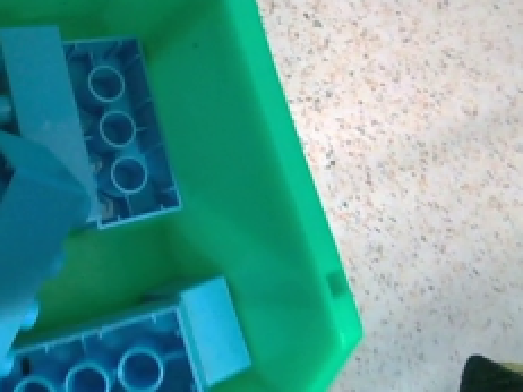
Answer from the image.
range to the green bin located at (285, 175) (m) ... 0.151
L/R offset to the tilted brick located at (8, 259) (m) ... 0.047 left
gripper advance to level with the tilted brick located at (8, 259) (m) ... 0.043
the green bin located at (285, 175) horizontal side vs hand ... right
